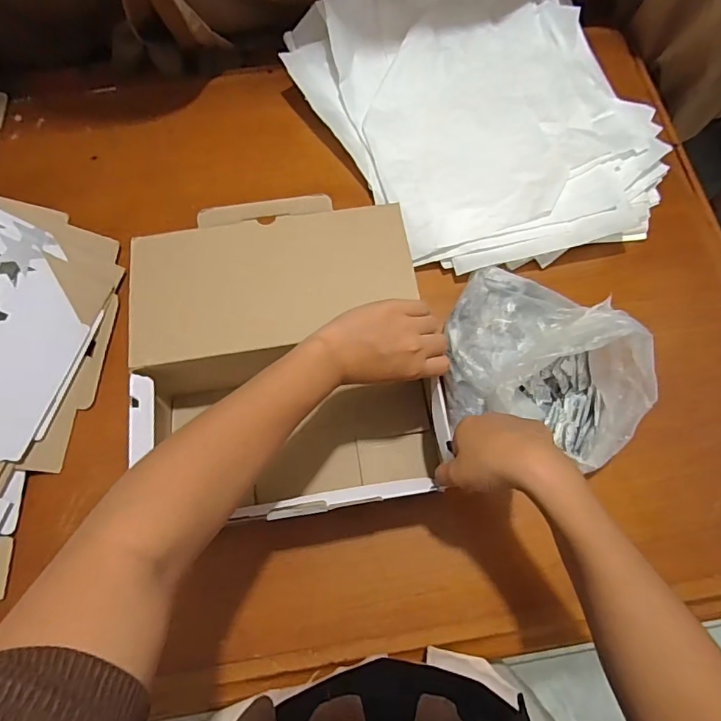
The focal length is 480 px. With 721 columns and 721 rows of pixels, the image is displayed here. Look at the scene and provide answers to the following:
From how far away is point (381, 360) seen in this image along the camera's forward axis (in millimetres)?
393

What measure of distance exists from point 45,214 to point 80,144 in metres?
0.160

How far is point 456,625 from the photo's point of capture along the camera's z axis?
0.456 m

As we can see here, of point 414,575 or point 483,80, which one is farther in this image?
point 483,80

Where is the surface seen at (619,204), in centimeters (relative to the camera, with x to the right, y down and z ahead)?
(30.2, -18.2, 55.7)

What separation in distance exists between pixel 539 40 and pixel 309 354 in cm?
57.0

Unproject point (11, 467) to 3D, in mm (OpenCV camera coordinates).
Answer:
(-354, 109, 494)

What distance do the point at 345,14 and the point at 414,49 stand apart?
9.7cm

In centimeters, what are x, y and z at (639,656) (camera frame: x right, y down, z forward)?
(16.7, 17.8, 28.5)

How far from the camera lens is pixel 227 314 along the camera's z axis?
1.620ft

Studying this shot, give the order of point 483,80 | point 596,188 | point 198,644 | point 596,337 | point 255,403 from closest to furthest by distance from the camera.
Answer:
point 255,403 → point 596,337 → point 198,644 → point 596,188 → point 483,80

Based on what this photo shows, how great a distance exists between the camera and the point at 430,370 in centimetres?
41.2

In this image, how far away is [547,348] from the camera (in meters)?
0.428

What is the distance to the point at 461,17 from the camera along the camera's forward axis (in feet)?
2.127

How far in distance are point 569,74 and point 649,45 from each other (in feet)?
0.482

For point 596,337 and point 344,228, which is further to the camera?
point 344,228

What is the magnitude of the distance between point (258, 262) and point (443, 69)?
37.7cm

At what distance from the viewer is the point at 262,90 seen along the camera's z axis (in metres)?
0.682

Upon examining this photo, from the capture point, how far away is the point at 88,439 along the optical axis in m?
0.543

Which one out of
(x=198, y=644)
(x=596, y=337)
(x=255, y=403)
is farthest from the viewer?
(x=198, y=644)

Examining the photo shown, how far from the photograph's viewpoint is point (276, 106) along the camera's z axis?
66.7cm

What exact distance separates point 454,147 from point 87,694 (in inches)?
24.16

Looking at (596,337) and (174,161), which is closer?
(596,337)
